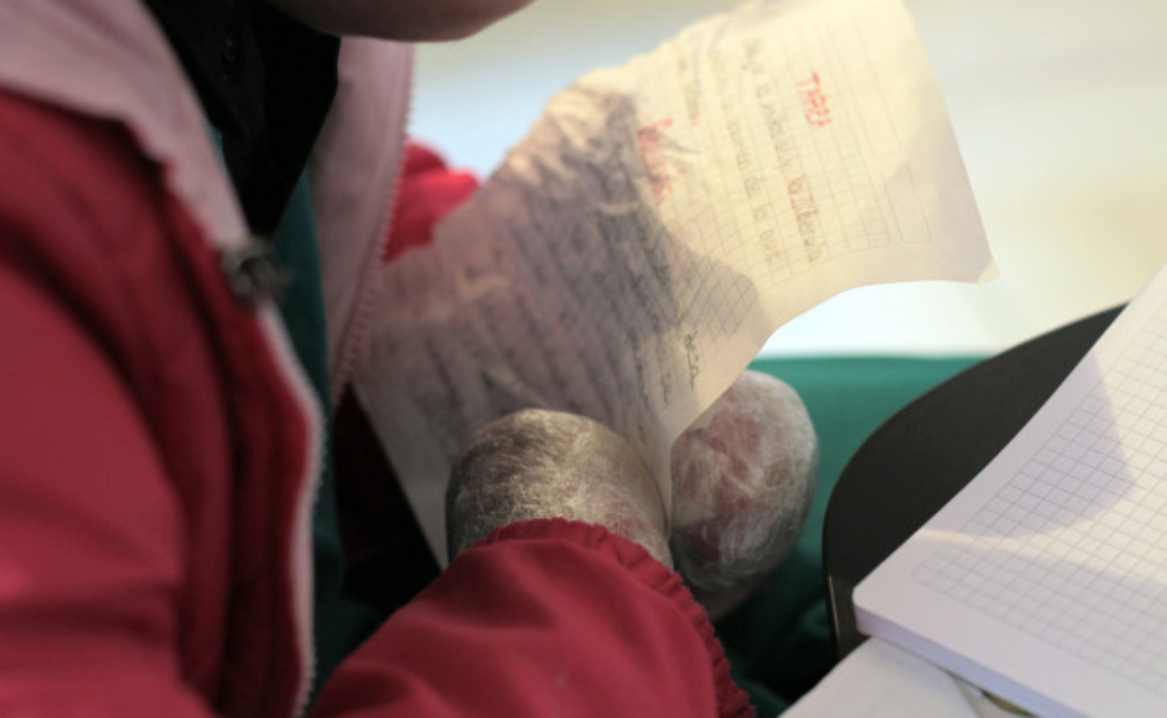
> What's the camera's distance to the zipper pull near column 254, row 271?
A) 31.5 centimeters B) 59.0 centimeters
B)
